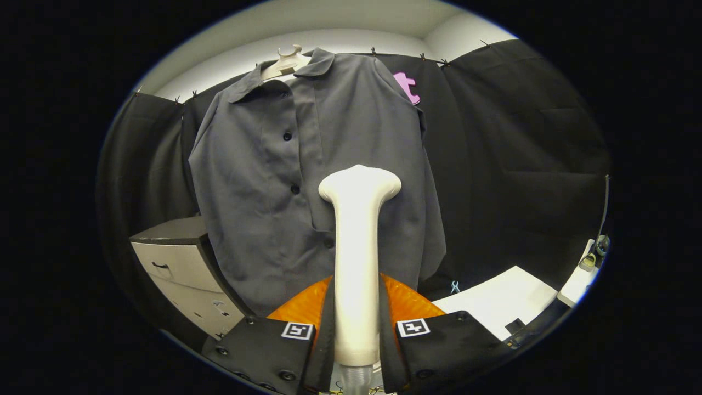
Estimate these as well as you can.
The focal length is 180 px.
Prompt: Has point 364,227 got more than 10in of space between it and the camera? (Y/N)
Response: N

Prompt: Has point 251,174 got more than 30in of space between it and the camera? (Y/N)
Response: N

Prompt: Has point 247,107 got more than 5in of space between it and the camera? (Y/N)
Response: Y

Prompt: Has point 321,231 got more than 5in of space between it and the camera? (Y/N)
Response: Y

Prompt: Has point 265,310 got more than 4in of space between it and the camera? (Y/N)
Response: Y

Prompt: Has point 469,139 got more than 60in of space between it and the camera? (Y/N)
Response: N

